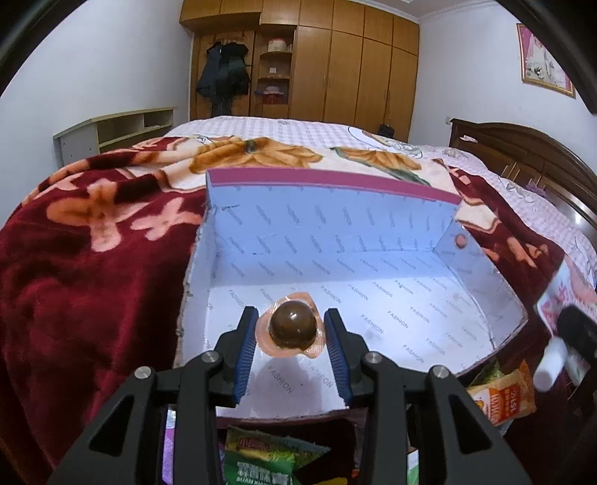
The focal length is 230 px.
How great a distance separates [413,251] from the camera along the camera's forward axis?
0.826 feet

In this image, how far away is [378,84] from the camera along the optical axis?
204.6cm

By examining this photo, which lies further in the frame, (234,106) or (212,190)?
(234,106)

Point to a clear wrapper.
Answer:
[291, 326]

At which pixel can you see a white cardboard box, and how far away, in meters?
[372, 261], 0.231 meters

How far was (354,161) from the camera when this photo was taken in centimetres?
58.4

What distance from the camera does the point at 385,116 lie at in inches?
90.55

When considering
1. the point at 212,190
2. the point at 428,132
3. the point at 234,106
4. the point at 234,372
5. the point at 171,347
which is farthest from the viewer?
the point at 234,106

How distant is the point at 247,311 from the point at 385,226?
0.178 metres

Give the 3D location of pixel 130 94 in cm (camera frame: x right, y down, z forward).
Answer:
(-137.3, -138.4, 124.5)

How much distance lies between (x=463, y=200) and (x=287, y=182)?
59.9cm

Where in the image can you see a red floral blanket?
(75, 279)

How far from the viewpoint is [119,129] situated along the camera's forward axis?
1.014 m

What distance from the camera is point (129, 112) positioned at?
3.126 feet

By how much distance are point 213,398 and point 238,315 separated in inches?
4.22

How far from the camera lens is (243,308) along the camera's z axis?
17.5 centimetres

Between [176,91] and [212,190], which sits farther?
[176,91]

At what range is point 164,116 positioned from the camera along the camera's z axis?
1507mm

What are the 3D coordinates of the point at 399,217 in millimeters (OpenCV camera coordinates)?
(115, -39, 216)

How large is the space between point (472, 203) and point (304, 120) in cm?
242.1

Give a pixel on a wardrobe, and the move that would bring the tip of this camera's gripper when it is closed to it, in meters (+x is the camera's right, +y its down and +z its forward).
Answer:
[354, 63], offset (0.776, -2.291, 1.772)
